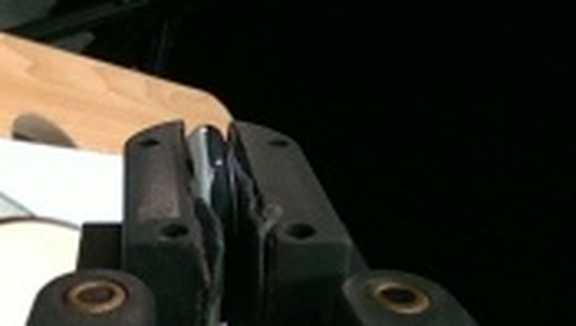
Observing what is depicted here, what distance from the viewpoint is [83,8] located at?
1.466 meters

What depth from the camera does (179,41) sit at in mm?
1444

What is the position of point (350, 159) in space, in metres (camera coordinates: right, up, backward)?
(0.099, 0.005, -1.270)

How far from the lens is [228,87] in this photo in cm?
140.0

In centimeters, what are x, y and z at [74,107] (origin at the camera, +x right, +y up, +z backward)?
(-12.8, 3.3, -41.2)

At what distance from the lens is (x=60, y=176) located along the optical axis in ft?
1.066

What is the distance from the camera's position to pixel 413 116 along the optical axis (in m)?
1.234

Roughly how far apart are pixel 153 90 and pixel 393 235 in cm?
77.9

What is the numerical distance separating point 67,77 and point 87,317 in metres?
0.385

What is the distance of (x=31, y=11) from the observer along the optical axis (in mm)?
1680

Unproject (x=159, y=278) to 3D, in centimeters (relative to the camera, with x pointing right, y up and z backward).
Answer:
(-1.4, -1.3, -7.8)

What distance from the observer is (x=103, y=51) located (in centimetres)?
152.1

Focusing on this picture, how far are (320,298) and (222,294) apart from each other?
0.62 inches

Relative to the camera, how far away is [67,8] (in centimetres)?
149.9

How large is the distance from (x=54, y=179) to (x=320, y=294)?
0.264 metres

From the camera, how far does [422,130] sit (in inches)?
48.22

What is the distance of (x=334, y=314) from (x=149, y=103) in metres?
0.437
